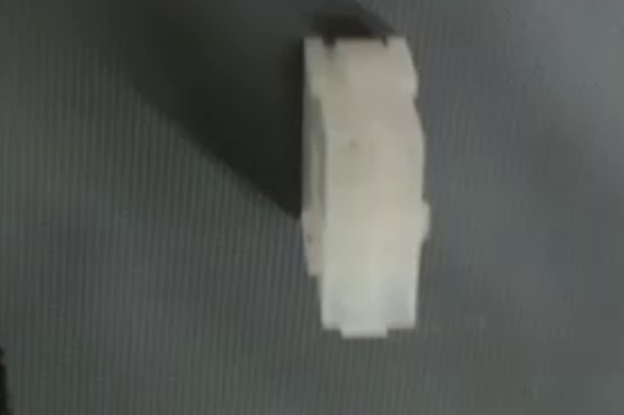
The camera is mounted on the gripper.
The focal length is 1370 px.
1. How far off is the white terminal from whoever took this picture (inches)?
5.4 in
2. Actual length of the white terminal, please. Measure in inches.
1.3 in
